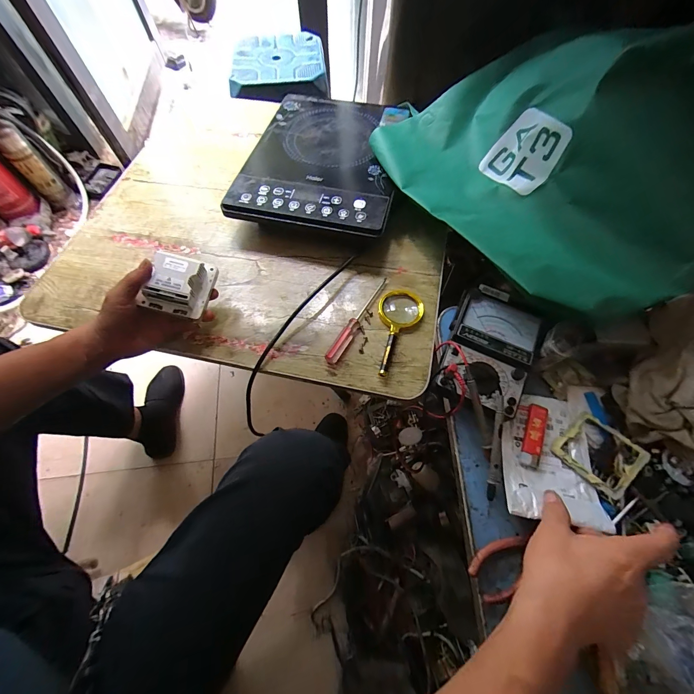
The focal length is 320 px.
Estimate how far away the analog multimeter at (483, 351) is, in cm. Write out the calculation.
Edge pixels: (520, 309), (482, 405)
Physical size across the line of sight ≈ 14.5 cm
Size in the image = √((520 - 482)² + (405 - 309)²) = 103 px
Depth = focal length × physical size / size in the image = 320 × 14.5 / 103 = 45.0 cm
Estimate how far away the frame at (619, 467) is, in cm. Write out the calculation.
Edge pixels: (565, 430), (634, 480)
Physical size across the line of sight ≈ 10.9 cm
Size in the image = √((634 - 565)² + (480 - 430)²) = 85 px
Depth = focal length × physical size / size in the image = 320 × 10.9 / 85 = 41.0 cm
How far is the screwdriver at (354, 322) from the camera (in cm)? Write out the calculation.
Edge pixels: (386, 279), (328, 364)
Physical size across the line of sight ≈ 15.8 cm
Size in the image = √((386 - 328)² + (364 - 279)²) = 103 px
Depth = focal length × physical size / size in the image = 320 × 15.8 / 103 = 49.1 cm
